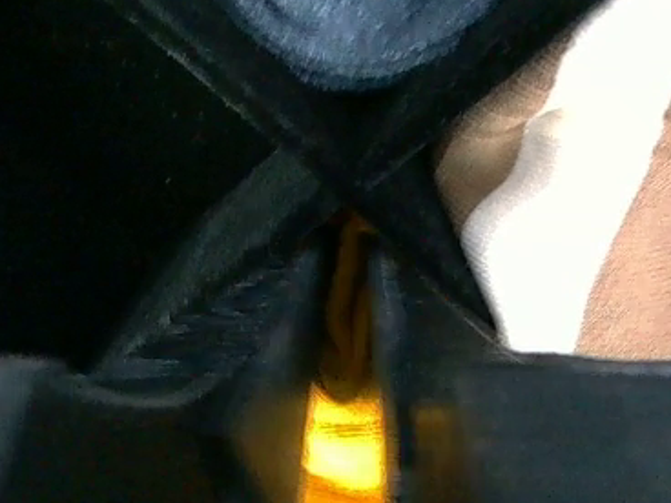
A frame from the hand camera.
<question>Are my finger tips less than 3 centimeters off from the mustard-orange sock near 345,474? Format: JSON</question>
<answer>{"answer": false}</answer>
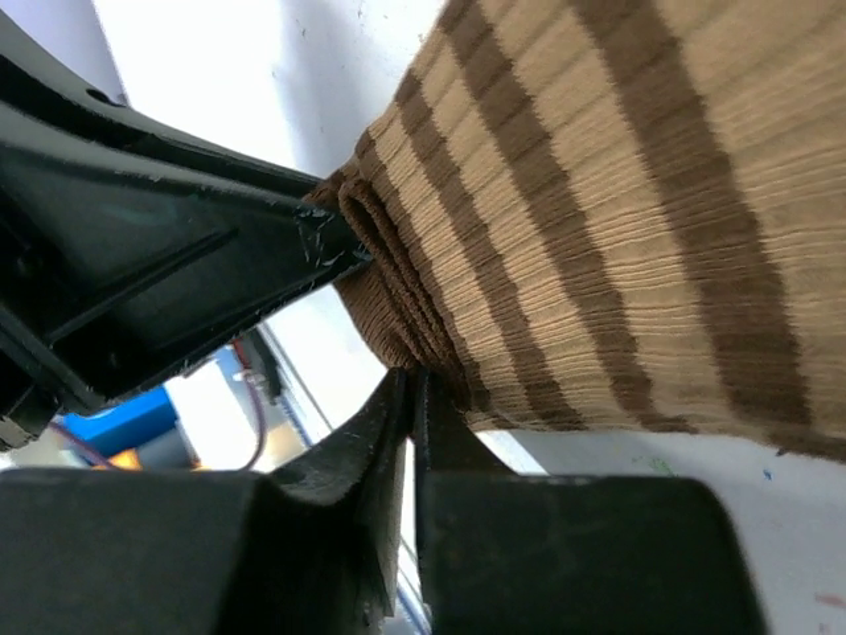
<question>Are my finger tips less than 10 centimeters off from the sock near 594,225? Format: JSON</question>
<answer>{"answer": true}</answer>
